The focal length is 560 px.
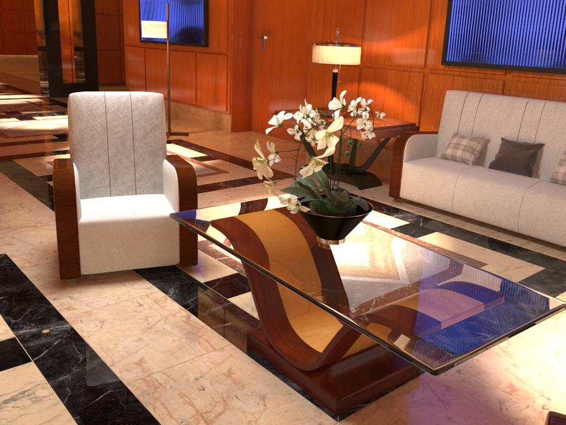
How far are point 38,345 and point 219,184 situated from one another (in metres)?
2.81

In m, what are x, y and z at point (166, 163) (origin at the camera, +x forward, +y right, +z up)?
(3.32, -0.70, 0.30)

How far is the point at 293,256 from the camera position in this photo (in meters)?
2.19

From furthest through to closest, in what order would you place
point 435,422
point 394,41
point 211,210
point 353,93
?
point 353,93
point 394,41
point 211,210
point 435,422

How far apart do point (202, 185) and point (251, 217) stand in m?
2.46

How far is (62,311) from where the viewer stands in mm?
2722

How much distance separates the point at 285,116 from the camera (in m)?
2.15

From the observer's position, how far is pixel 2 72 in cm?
1600

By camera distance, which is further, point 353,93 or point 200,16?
point 200,16

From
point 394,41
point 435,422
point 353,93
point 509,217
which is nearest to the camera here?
point 435,422

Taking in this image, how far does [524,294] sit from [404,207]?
106 inches

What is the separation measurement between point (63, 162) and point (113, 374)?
55.6 inches

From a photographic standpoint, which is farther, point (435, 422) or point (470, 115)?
point (470, 115)

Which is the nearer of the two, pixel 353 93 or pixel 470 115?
pixel 470 115

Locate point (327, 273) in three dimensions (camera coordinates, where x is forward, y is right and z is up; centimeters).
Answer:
(206, 16, -22)

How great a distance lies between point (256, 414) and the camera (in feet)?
6.73

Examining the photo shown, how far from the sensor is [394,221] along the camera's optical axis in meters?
4.24

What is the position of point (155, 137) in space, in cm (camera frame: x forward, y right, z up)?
(334, -77, 45)

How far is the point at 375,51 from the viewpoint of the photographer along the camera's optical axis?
5.51 m

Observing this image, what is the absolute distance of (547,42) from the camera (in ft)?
13.7

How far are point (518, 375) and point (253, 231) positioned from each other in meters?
1.26

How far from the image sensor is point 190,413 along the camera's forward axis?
2.04 meters

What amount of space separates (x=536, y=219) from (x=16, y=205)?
378 centimetres
